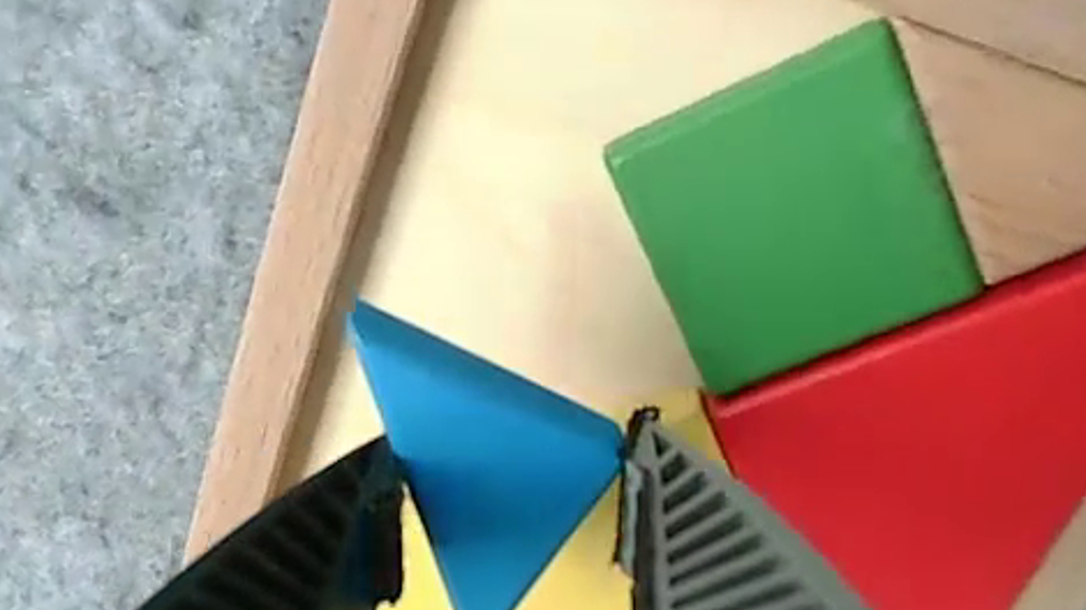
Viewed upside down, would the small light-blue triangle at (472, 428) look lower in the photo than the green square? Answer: No.
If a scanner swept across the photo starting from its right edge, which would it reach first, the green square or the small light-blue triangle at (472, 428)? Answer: The green square.
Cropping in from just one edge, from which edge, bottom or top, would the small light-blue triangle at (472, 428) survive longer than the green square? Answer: Top.
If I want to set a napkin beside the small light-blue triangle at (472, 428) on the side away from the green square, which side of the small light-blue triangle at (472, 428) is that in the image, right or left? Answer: Left.
